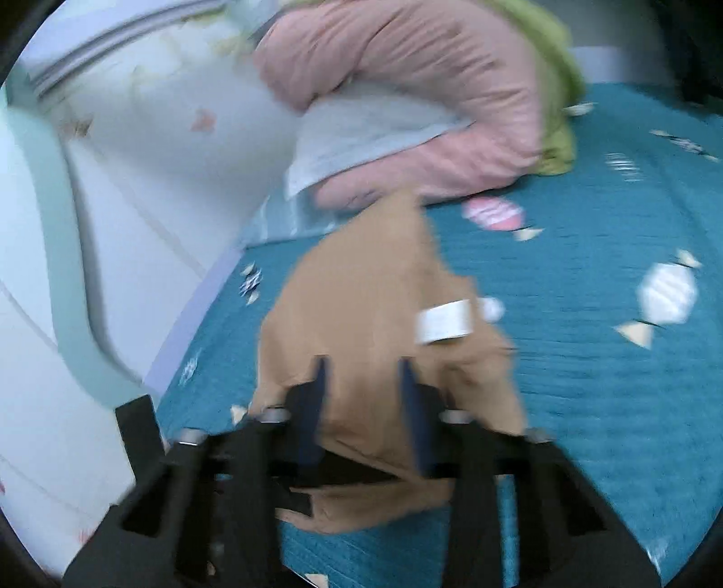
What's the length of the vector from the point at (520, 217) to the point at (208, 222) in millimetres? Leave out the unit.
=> 716
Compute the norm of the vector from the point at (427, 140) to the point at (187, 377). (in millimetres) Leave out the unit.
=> 650
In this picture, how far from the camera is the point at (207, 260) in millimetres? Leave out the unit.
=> 653
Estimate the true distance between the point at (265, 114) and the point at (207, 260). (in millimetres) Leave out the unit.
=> 551
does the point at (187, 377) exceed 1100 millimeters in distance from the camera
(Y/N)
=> N
